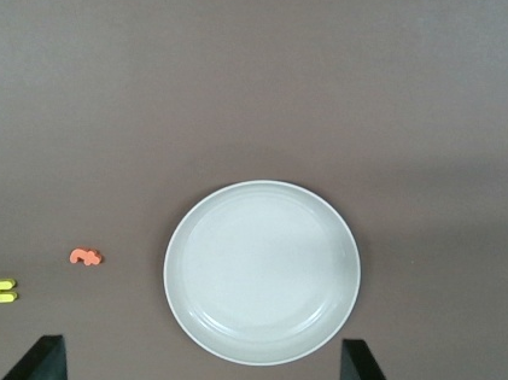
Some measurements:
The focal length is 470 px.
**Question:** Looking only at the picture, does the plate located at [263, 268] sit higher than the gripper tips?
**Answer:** yes

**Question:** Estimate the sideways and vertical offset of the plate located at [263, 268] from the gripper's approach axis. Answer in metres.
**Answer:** right: 0.040 / down: 0.071

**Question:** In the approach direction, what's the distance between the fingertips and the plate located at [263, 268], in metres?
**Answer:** 0.320

